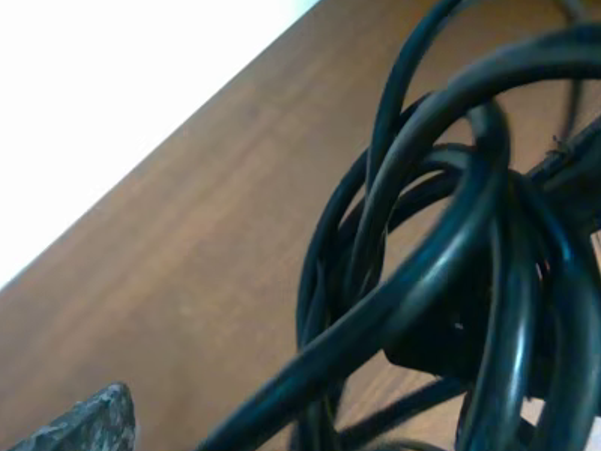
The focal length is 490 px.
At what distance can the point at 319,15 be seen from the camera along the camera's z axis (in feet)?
2.33

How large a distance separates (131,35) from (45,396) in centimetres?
37.8

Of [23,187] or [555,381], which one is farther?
[23,187]

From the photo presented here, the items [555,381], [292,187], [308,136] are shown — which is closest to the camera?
[555,381]

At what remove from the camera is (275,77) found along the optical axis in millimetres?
656

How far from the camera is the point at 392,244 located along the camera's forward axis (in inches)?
19.49

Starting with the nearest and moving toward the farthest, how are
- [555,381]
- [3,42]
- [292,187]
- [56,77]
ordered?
[555,381] < [3,42] < [56,77] < [292,187]

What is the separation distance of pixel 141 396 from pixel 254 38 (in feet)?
1.55

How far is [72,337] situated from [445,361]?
48.3 centimetres

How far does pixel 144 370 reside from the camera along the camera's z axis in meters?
0.47

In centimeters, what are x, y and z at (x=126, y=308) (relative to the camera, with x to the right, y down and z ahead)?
(-18.1, 8.7, 50.6)

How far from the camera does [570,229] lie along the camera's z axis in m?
0.08

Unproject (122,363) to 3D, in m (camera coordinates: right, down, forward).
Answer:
(-0.175, 0.135, 0.475)

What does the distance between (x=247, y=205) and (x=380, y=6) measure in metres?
0.37

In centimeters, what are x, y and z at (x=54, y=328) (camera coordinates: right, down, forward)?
(-25.7, 10.8, 50.6)

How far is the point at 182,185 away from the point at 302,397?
1.757ft

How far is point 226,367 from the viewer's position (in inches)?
17.97

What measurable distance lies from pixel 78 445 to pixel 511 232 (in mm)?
72

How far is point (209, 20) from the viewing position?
593mm

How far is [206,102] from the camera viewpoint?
2.132ft

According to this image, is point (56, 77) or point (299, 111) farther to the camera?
point (299, 111)

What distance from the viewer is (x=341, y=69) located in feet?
2.11

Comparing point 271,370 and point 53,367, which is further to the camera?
point 53,367
